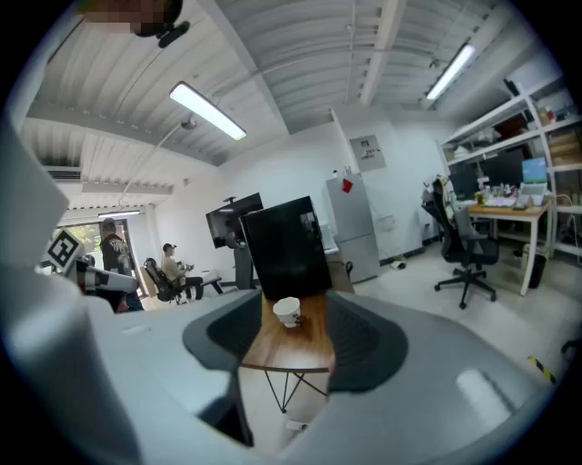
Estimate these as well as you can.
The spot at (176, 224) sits three hundred seven centimetres from the camera.
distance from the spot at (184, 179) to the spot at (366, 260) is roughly four hundred thirty-two centimetres
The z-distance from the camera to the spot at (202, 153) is two hundred eighteen centimetres.
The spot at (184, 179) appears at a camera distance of two hundred eighty-five centimetres.
